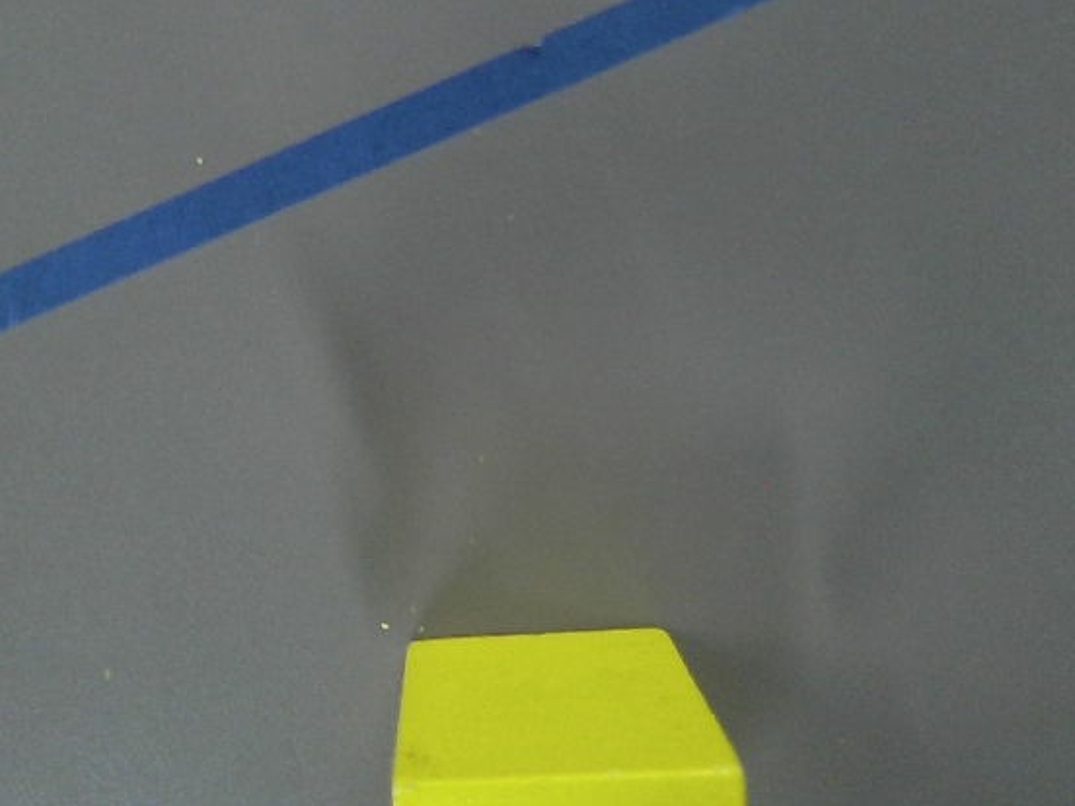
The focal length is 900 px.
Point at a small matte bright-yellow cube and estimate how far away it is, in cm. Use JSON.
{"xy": [550, 719], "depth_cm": 14.6}
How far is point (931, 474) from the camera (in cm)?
17.4
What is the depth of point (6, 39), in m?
0.164
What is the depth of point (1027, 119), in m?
0.167
